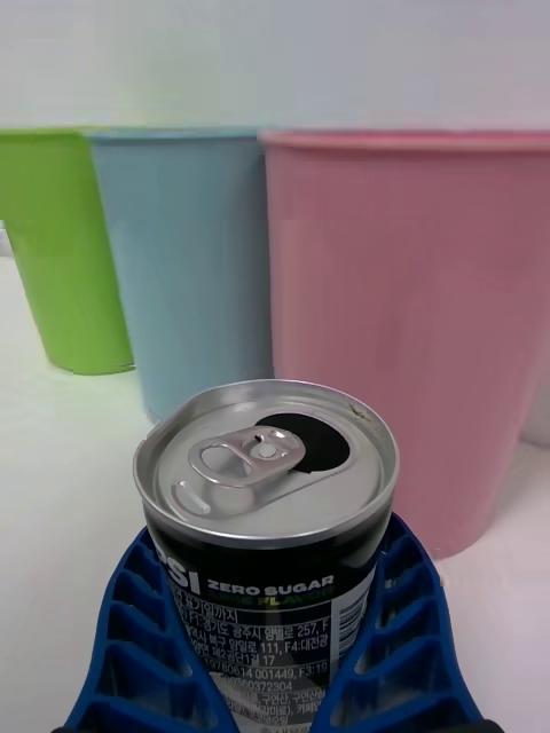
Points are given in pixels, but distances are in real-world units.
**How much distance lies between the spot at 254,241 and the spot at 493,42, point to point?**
0.190 meters

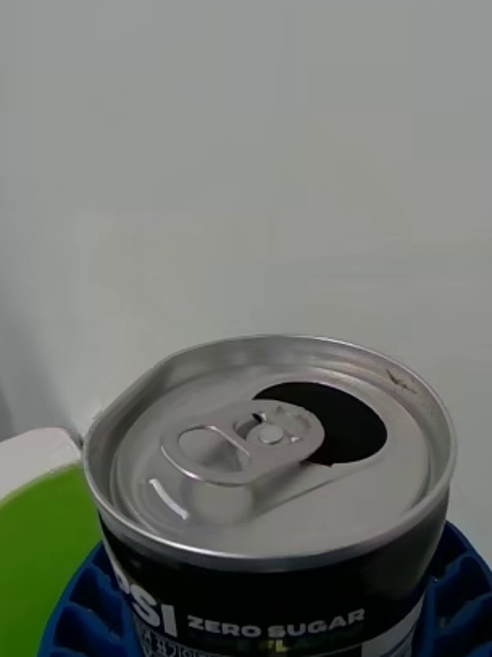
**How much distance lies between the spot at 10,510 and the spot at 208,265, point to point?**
0.171 meters

